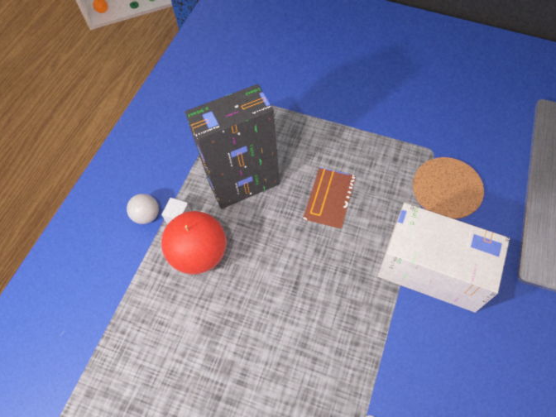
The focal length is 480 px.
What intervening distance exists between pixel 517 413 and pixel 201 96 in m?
0.60

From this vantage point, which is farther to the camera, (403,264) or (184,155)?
(184,155)

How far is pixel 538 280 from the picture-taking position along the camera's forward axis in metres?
0.58

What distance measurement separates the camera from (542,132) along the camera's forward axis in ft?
2.23

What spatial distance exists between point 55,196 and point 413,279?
1484 millimetres

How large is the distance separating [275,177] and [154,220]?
0.17 m

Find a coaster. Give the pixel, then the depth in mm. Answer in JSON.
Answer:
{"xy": [448, 188], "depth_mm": 655}

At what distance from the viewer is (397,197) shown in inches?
25.85

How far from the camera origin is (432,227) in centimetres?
54.7

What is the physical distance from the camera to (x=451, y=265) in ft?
1.72

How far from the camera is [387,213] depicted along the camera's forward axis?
646mm

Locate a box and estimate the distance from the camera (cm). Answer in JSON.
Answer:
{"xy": [444, 258], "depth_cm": 52.9}

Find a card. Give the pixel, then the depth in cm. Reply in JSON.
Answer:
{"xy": [329, 198], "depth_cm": 66.0}

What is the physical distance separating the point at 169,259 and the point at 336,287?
20.7 centimetres

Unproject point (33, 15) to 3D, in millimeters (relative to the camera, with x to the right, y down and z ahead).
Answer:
(-1058, -838, 2146)

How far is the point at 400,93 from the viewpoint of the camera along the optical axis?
29.18 inches

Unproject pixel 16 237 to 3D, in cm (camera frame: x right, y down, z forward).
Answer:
(-86.7, 9.5, 164.9)

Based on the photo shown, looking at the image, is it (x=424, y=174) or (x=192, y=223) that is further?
(x=424, y=174)

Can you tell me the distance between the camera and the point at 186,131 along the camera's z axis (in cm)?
72.4

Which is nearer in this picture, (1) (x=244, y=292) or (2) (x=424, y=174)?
(1) (x=244, y=292)
